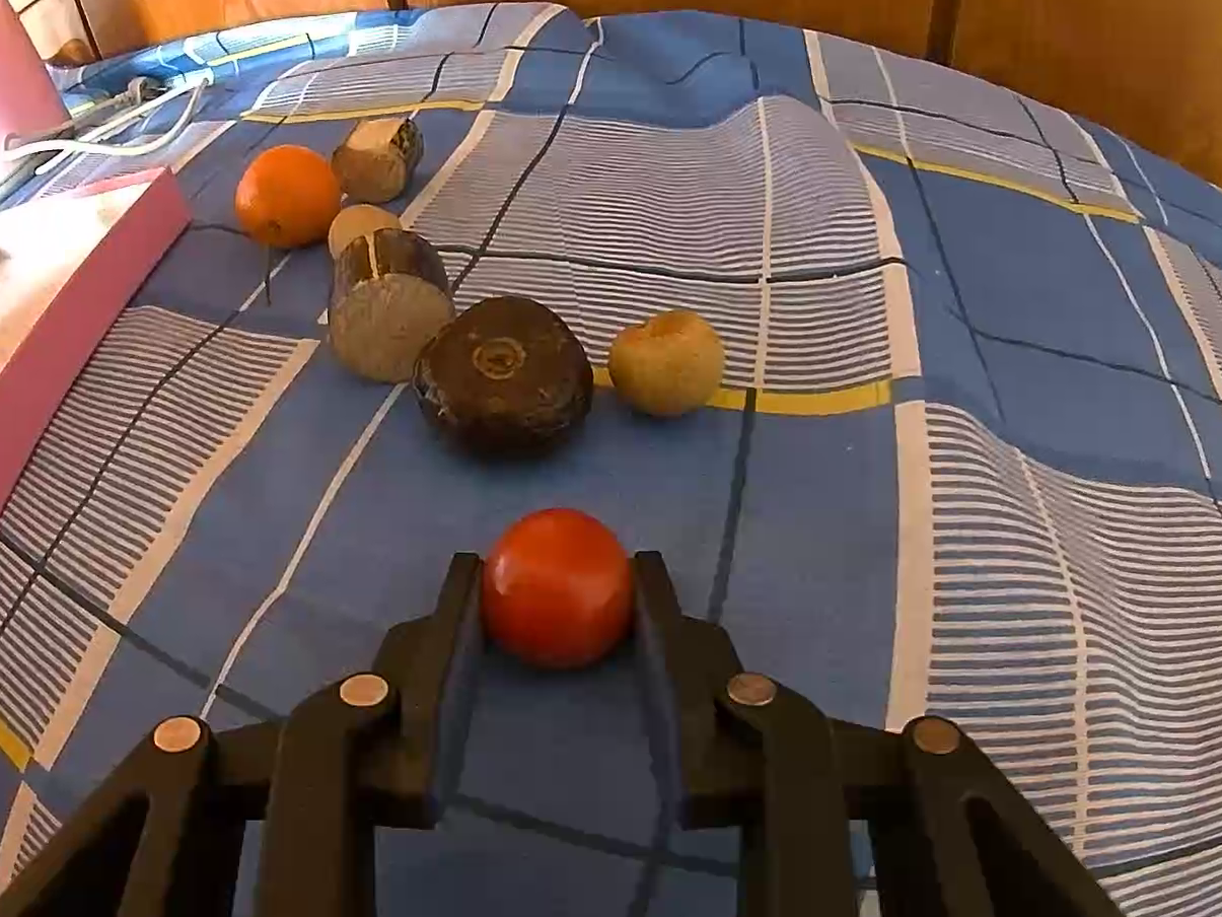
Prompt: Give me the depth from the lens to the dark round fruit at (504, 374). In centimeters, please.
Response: ~13.8 centimeters

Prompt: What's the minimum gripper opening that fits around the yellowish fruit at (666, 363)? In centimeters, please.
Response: ~2.7 centimeters

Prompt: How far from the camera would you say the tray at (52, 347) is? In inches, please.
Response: ~6.5 inches

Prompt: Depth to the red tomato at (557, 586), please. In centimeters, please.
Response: ~10.4 centimeters

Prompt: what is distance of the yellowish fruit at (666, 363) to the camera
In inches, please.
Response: ~5.5 inches

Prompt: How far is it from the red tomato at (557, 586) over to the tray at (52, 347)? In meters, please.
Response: ~0.193 meters

